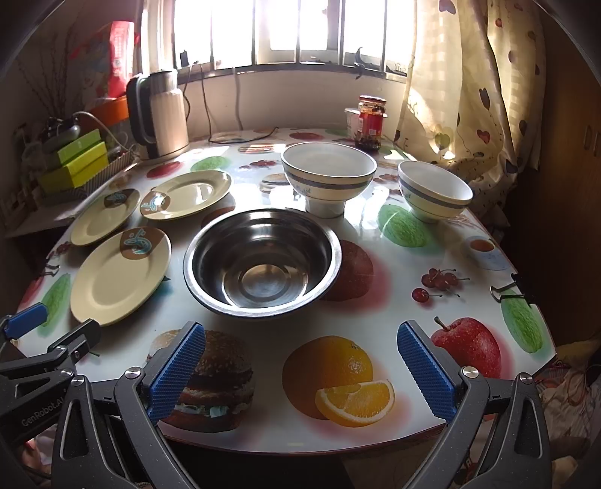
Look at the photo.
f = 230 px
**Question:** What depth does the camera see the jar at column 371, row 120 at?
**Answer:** 44.9 centimetres

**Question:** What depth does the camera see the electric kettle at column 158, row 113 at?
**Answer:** 38.9 centimetres

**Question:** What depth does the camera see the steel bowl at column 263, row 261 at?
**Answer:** 22.2 centimetres

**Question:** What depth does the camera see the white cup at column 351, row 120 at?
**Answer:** 53.5 centimetres

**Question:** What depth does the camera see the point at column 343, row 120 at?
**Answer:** 67.1 centimetres

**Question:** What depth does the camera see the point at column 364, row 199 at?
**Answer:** 32.3 centimetres

